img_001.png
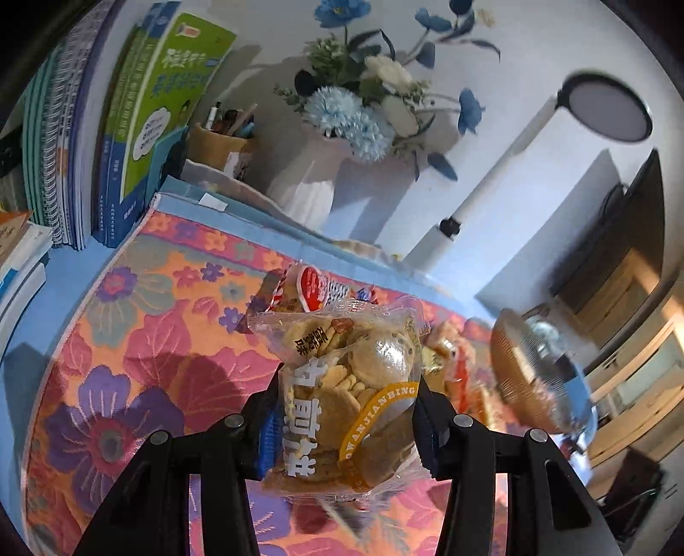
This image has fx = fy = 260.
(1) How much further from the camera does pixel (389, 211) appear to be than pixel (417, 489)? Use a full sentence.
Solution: With pixel (417, 489) set to zero depth, pixel (389, 211) sits at 232 mm.
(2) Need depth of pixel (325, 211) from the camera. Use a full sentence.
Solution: In this image, the depth of pixel (325, 211) is roughly 331 mm.
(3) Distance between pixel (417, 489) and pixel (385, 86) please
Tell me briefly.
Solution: Pixel (417, 489) and pixel (385, 86) sit about 409 mm from each other.
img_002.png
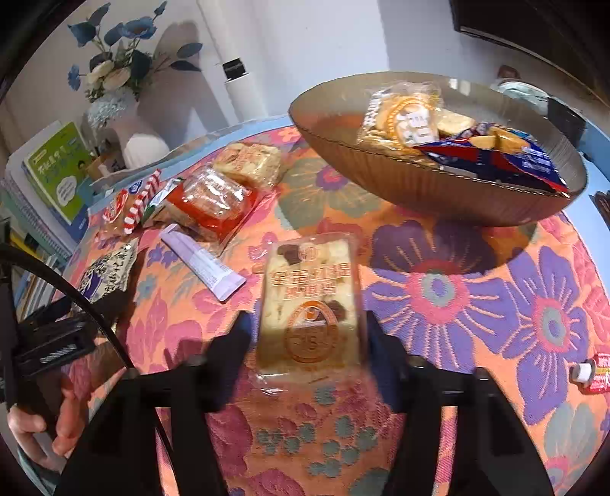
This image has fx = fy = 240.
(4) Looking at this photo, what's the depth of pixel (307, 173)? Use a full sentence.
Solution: Relative to the camera, pixel (307, 173) sits at a depth of 225 mm.
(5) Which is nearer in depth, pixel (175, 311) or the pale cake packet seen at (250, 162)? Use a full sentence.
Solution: Of pixel (175, 311) and the pale cake packet seen at (250, 162), the camera is closer to pixel (175, 311).
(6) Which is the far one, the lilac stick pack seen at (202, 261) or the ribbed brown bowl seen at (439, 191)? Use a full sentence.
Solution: As for the lilac stick pack seen at (202, 261) and the ribbed brown bowl seen at (439, 191), the farther away is the lilac stick pack.
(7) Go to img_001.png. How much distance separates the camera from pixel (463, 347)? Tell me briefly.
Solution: The range from the camera to pixel (463, 347) is 331 mm.
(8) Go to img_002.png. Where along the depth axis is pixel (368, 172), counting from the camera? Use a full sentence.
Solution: The estimated depth of pixel (368, 172) from the camera is 107 mm.
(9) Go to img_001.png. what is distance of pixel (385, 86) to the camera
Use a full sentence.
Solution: From where the picture was taken, pixel (385, 86) is about 212 mm away.
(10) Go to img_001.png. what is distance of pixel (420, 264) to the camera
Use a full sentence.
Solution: As far as I can tell, pixel (420, 264) is 422 mm from the camera.
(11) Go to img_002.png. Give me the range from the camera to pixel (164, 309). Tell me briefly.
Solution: From the lens, pixel (164, 309) is about 166 mm away.
